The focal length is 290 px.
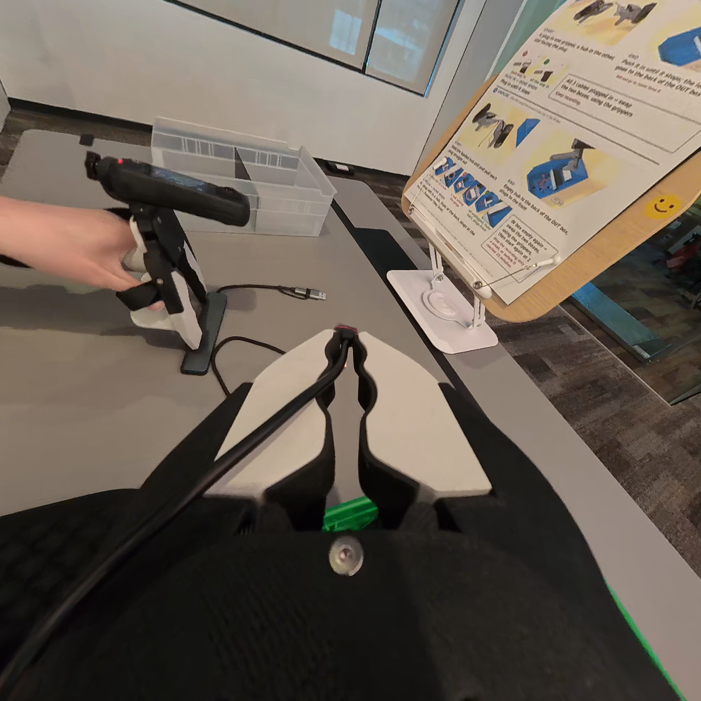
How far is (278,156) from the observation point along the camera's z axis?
0.650 meters

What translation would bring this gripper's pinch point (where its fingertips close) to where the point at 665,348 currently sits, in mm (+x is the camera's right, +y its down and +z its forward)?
(2396, -6, 2094)

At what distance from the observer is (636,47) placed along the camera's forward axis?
1.071ft

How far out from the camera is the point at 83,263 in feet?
0.878

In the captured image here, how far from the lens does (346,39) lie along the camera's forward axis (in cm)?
237.4

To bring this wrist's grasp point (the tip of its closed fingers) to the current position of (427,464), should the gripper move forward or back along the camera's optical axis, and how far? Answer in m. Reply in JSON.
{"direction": "back", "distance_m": 0.075}

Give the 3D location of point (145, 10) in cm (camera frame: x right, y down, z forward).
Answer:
(-129.4, -214.4, 185.2)

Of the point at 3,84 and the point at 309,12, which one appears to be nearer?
the point at 3,84

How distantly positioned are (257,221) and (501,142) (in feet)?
1.342

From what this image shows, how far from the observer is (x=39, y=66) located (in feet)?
6.087

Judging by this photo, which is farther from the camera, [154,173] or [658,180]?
[658,180]

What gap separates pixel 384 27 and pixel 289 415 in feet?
11.698

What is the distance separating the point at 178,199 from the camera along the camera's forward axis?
0.270 m

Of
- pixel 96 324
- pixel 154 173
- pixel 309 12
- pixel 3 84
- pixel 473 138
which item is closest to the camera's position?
pixel 154 173

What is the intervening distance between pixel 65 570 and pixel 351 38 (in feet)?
11.352

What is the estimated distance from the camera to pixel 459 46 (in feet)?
8.759

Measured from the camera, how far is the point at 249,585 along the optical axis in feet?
0.153

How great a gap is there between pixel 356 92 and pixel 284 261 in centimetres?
299.3

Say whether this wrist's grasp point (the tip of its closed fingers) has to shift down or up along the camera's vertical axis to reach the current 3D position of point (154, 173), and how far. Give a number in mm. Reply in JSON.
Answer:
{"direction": "up", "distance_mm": 150}

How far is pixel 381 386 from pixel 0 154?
2703mm

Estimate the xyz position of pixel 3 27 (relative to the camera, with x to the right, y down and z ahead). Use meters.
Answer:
(-2.013, -1.871, 1.704)

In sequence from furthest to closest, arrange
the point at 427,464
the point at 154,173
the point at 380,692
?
the point at 154,173, the point at 427,464, the point at 380,692

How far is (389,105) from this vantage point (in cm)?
281.7

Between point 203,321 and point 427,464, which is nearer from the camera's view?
point 427,464

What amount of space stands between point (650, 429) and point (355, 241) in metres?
2.216

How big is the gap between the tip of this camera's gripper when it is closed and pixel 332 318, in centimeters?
33.9

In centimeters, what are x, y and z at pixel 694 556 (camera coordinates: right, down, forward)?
(148.4, 89.1, 127.0)
